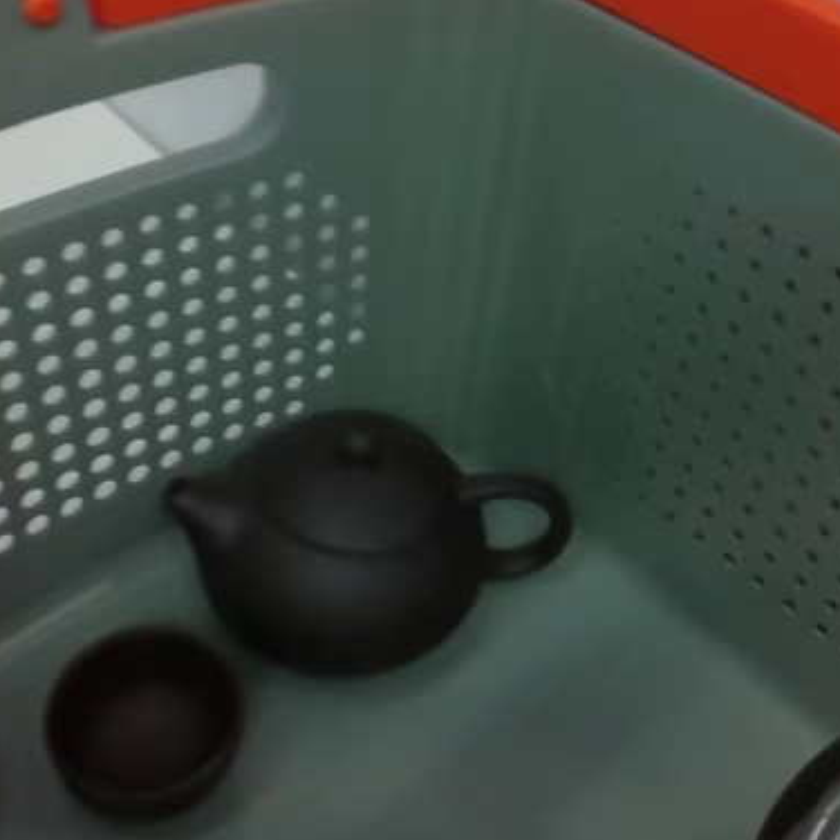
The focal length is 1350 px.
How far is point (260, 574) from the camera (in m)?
0.355
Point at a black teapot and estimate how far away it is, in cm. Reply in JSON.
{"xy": [339, 534], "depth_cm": 35.5}
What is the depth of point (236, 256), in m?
0.358
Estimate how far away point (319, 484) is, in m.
0.364
